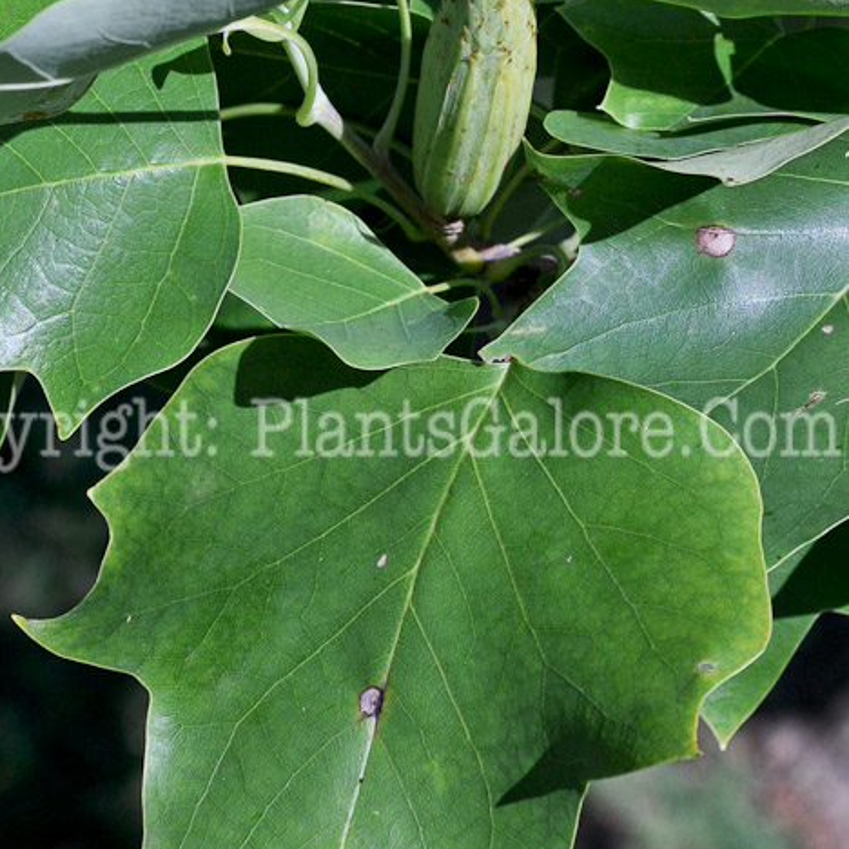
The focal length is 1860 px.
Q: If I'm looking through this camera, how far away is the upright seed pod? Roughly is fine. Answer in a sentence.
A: Along the camera's viewing axis, the upright seed pod is 13 inches out.
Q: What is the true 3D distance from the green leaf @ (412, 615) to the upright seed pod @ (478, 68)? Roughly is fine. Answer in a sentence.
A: The 3D distance between the green leaf @ (412, 615) and the upright seed pod @ (478, 68) comes to 4 inches.
